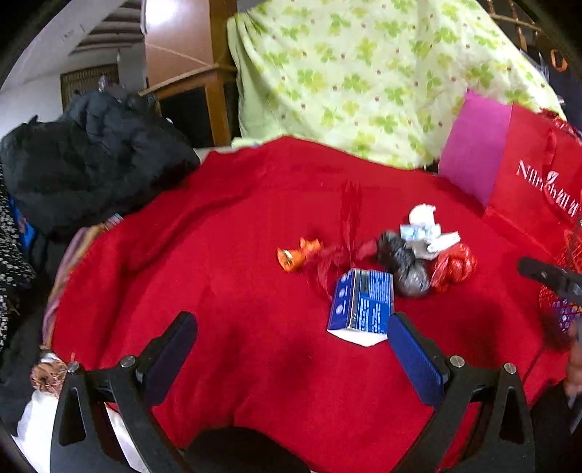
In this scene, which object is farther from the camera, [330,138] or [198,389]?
[330,138]

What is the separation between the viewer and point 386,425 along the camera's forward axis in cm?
16.1

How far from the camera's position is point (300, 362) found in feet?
0.767

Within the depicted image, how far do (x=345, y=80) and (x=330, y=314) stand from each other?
0.999 meters

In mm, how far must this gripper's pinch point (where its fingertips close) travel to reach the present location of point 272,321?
162

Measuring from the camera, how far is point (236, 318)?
284 mm

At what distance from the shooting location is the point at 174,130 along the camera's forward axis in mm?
723

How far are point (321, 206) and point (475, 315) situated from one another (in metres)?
0.391

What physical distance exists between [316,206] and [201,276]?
29.7 centimetres

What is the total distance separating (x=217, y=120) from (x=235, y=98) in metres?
0.200

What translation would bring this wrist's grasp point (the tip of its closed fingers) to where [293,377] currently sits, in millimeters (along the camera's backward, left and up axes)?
(-90, -4, -107)

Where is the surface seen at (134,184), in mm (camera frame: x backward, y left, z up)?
(-436, 384, 160)

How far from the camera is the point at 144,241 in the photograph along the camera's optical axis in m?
0.395

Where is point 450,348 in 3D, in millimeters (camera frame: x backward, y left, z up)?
(-211, -205, -126)

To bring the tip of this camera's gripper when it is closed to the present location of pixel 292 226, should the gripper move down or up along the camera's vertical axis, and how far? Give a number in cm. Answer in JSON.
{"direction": "up", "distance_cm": 8.1}

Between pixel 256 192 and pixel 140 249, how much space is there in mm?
328

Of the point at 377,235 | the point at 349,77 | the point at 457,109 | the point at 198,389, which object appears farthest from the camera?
the point at 349,77

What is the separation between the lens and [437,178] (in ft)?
2.124

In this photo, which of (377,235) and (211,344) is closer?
(211,344)

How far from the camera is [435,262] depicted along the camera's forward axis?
26.9cm

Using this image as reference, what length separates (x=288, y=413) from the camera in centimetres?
18.7

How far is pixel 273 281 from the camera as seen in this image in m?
0.333

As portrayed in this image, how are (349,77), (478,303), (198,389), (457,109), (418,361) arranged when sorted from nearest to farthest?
(418,361)
(198,389)
(478,303)
(457,109)
(349,77)

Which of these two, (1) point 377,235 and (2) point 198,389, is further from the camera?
(1) point 377,235

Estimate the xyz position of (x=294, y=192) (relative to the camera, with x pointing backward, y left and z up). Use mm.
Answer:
(-566, -11, 147)

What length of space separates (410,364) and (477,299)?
30.9cm

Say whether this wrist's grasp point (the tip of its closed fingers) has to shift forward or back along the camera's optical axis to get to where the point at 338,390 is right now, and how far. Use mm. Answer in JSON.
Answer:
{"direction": "forward", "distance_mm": 73}
